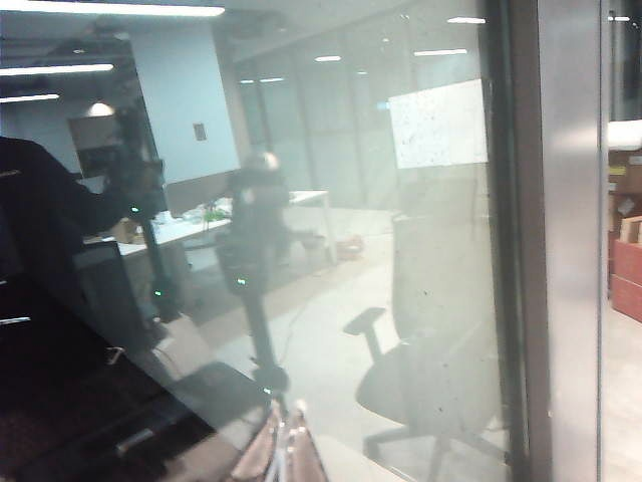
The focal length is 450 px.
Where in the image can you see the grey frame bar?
(572, 242)

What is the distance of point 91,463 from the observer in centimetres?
103.1

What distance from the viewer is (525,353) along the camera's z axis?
783mm

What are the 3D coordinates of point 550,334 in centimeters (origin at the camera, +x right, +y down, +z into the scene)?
(35.8, 15.1, 74.3)

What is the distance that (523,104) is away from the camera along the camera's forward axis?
65.9 centimetres

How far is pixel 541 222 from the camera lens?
0.694 metres

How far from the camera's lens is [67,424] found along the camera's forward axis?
1167 millimetres

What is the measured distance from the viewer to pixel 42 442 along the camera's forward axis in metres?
1.115

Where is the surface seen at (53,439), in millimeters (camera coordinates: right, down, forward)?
(-678, 485, 1121)

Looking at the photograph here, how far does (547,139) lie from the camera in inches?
25.99

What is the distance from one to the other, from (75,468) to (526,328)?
100.5 cm

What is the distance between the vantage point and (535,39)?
0.621 metres
